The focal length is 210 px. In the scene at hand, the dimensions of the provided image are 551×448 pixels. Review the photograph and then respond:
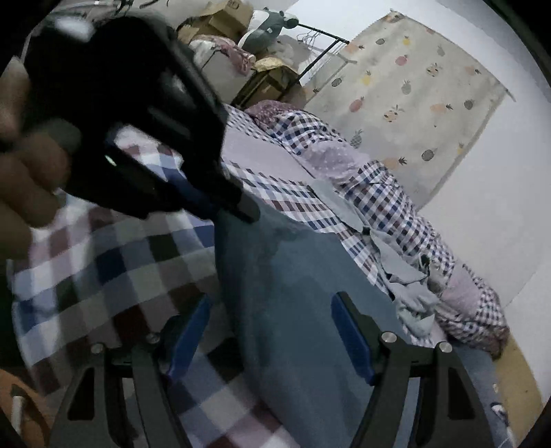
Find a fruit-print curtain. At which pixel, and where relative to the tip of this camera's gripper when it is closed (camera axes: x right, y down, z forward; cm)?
[413,90], offset (93.8, -102.8, 77.6)

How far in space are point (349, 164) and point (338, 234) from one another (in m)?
0.45

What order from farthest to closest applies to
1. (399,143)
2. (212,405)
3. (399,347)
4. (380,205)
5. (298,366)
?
1. (399,143)
2. (380,205)
3. (298,366)
4. (212,405)
5. (399,347)

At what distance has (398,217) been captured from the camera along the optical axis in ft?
2.44

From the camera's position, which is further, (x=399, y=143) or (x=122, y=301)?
(x=399, y=143)

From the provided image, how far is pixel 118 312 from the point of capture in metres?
0.10

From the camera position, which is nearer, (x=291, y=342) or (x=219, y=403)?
(x=219, y=403)

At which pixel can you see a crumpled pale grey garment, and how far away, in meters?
(406,282), 0.520 meters

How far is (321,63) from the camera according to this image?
1.18m

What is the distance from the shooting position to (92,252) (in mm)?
106

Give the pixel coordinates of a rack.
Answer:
(324, 58)

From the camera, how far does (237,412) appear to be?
0.308ft

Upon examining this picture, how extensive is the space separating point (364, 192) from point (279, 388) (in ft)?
2.68

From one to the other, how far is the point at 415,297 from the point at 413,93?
132.2 cm

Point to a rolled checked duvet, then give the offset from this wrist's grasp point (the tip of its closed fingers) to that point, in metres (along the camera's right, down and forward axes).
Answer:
(378, 192), offset (0.431, -0.224, 0.640)

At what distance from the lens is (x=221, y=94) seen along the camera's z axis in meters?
1.07

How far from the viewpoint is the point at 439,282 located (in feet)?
1.79

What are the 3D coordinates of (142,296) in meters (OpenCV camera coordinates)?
(-0.082, 0.036, 0.112)

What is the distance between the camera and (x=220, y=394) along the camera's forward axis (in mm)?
97

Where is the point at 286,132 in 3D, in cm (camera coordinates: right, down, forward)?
(6.2, -47.8, 86.6)

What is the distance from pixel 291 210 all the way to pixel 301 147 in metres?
0.58
